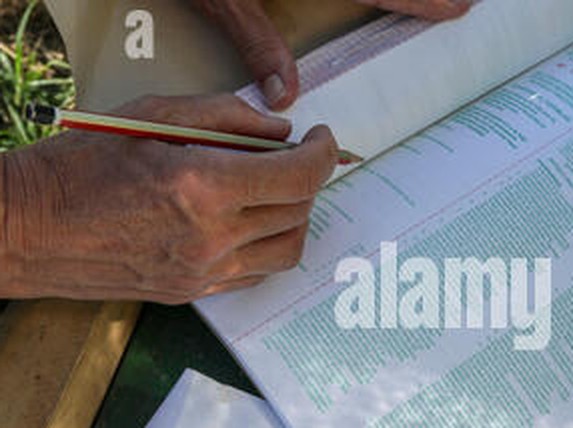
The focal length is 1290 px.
Order the red pencil at [163, 133] and pixel [433, 115] by distance to the camera: which is closest? Reply in plain English.
Looks like the red pencil at [163, 133].
Please estimate how far pixel [433, 115] lies from the red pencil at [163, 133]. Reply in plain English.
166mm
In this picture, how far from the camera is pixel [533, 259]? Reply in plain English.
Roughly 687mm.
What's the 3D distance pixel [149, 265] to pixel [533, 259]? Reply in plain English.
I get 200mm.
How far away from the viewer does pixel [71, 25] sit? Reply in plain English.
It's roughly 715mm from the lens.
Pixel [149, 265]: less than 260mm from camera?
no
